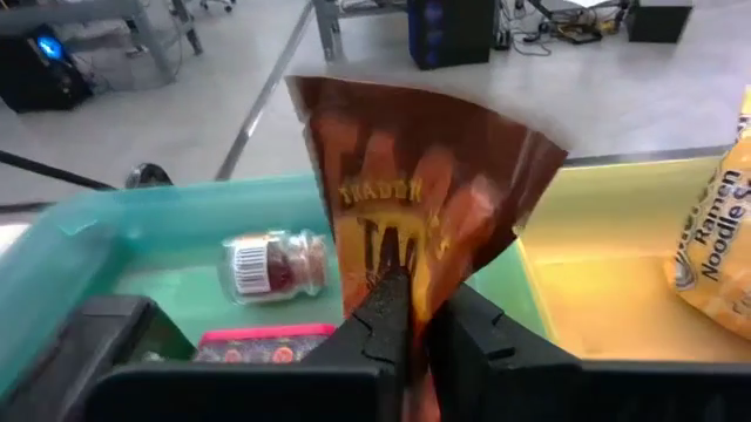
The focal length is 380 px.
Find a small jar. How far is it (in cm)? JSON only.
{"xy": [276, 264], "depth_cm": 20.4}
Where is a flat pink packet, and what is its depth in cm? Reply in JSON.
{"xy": [264, 344], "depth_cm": 15.7}
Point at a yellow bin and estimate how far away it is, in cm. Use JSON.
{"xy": [610, 253], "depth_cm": 22.6}
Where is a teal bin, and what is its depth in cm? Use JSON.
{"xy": [106, 253], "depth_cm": 23.9}
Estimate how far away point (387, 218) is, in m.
0.10
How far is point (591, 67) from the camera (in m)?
2.35
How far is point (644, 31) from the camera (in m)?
2.50
